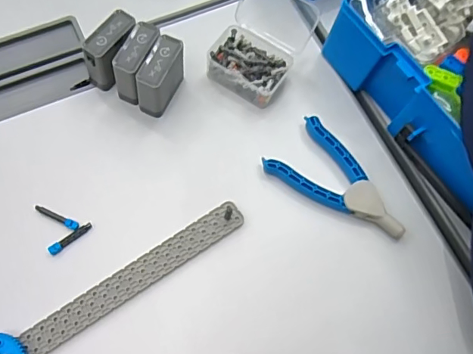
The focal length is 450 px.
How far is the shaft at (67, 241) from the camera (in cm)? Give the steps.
Edge pixels: (49, 253), (90, 223)
Physical span parallel to the image plane ≈ 4.6 cm
Span in pixels = √((90 − 49)² + (253 − 223)²) = 51 px
Distance = focal length × physical span / span in pixels = 450 × 4.6 / 51 = 40.6 cm
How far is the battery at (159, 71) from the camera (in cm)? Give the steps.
Edge pixels: (181, 40), (140, 109)
Physical span parallel to the image plane ≈ 7.6 cm
Span in pixels = √((181 − 140)² + (109 − 40)²) = 80 px
Distance = focal length × physical span / span in pixels = 450 × 7.6 / 80 = 42.8 cm
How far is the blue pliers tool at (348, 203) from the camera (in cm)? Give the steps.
Edge pixels: (305, 127), (405, 231)
Physical span parallel to the image plane ≈ 13.1 cm
Span in pixels = √((405 − 305)² + (231 − 127)²) = 144 px
Distance = focal length × physical span / span in pixels = 450 × 13.1 / 144 = 40.9 cm
